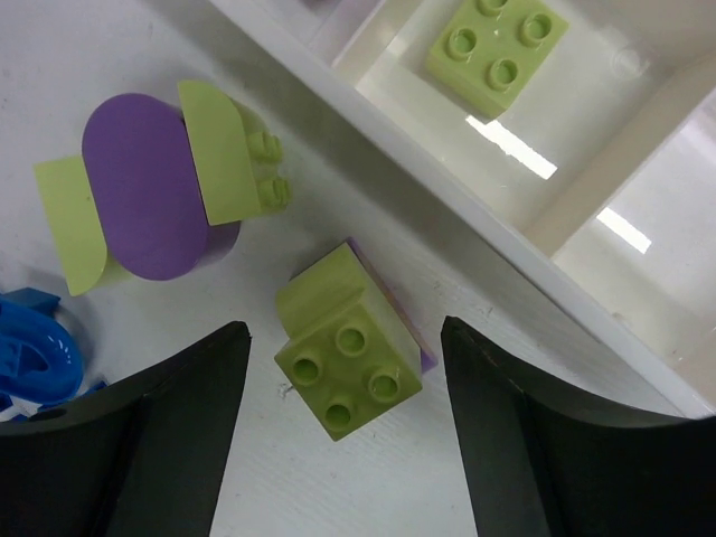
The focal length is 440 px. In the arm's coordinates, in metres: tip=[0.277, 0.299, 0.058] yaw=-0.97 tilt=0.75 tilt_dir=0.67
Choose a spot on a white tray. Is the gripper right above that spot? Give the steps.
White tray: pixel (615, 101)
Where the gripper would land: (344, 328)
Gap right in the picture ≈ 0.096 m
Gap up in the picture ≈ 0.078 m
Picture right, in the arm's axes = (cos(yaw), sin(yaw)) = (cos(-0.97), sin(-0.97)) = (0.565, -0.825)
Picture up, in the arm's axes = (-sin(yaw), cos(yaw)) = (0.825, 0.565)
Move = gap right * picture right + gap up * picture up = 0.096 * (0.565, -0.825) + 0.078 * (0.825, 0.565) = (0.119, -0.035) m
Goal = tip + move = (0.277, 0.299) + (0.119, -0.035) = (0.396, 0.264) m
Length of the move = sqrt(0.119^2 + (-0.035)^2) = 0.124 m
Lined up (within 0.02 m)? 0.124 >= 0.02, so no
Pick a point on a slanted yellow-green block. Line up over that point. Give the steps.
Slanted yellow-green block: pixel (91, 267)
Where the gripper would land: (344, 328)
Gap right in the picture ≈ -0.090 m
Gap up in the picture ≈ 0.022 m
Picture right, in the arm's axes = (cos(yaw), sin(yaw)) = (cos(-0.97), sin(-0.97)) = (0.565, -0.825)
Picture up, in the arm's axes = (-sin(yaw), cos(yaw)) = (0.825, 0.565)
Move = gap right * picture right + gap up * picture up = -0.090 * (0.565, -0.825) + 0.022 * (0.825, 0.565) = (-0.033, 0.087) m
Goal = tip + move = (0.277, 0.299) + (-0.033, 0.087) = (0.244, 0.386) m
Length of the move = sqrt((-0.033)^2 + 0.087^2) = 0.093 m
Already lined up (within 0.02 m)? 0.093 >= 0.02, so no
